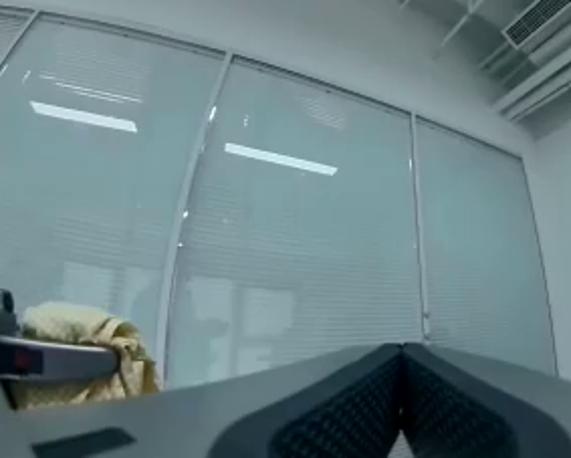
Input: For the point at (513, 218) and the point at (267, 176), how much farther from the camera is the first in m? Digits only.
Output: 0.25
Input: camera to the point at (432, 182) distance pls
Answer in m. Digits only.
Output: 1.59
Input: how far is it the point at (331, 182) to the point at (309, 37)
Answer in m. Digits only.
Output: 0.98
